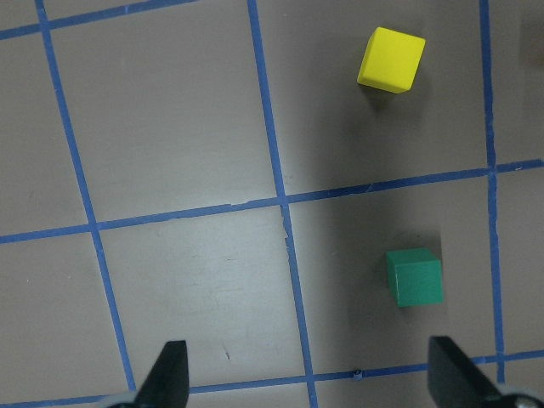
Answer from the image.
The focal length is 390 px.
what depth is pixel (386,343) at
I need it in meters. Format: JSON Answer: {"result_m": 0.498}
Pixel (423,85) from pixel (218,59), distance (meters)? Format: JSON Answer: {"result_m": 0.231}
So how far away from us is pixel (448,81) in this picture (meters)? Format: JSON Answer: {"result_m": 0.434}
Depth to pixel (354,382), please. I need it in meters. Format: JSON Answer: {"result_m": 0.512}
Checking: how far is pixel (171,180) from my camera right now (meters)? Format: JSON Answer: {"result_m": 0.475}
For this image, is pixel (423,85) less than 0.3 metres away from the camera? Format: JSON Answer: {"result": false}
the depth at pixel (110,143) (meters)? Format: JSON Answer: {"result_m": 0.471}
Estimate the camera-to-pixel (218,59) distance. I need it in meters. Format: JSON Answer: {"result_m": 0.445}
